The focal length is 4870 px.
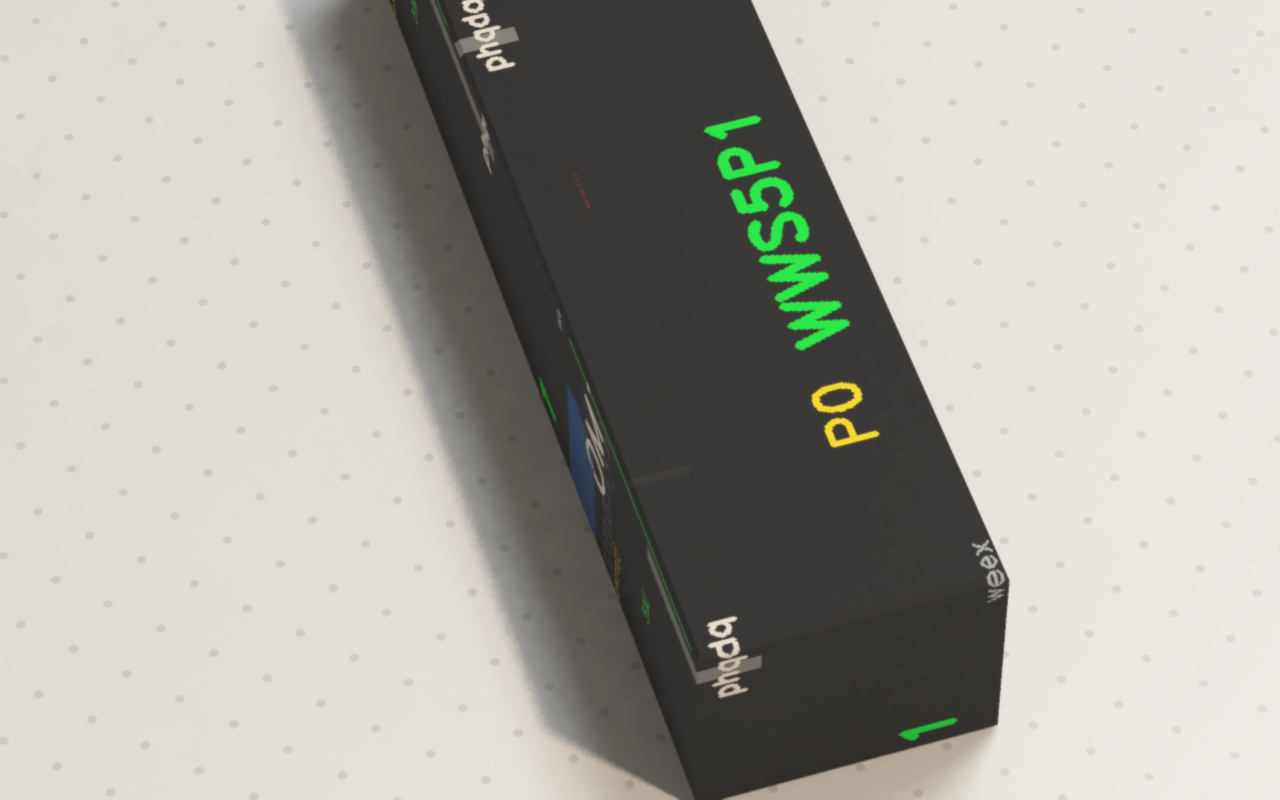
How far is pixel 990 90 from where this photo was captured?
851mm

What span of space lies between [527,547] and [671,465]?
4.9cm

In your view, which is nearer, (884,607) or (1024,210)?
(884,607)

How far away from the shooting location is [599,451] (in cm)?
76.6

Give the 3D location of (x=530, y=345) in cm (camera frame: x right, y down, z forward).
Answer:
(-1.8, -0.9, 80.7)

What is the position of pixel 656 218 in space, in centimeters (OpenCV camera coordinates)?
(0.3, -2.9, 78.1)

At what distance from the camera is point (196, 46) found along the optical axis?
86.0 cm

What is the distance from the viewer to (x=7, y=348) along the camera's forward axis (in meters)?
0.818

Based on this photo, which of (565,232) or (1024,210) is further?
(1024,210)

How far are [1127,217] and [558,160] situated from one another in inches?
4.18

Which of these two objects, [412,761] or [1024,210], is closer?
[412,761]

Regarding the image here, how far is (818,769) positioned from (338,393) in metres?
0.110

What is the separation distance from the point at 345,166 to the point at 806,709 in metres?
0.150

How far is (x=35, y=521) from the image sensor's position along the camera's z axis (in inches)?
31.32

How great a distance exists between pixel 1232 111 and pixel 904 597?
152 mm

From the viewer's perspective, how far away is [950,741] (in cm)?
76.7

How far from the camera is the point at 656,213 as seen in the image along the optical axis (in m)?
0.782

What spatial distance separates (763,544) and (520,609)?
0.191 ft

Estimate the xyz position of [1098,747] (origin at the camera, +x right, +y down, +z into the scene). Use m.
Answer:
(0.072, 0.055, 0.766)

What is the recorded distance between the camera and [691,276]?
2.538 ft

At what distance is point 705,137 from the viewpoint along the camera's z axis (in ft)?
2.597
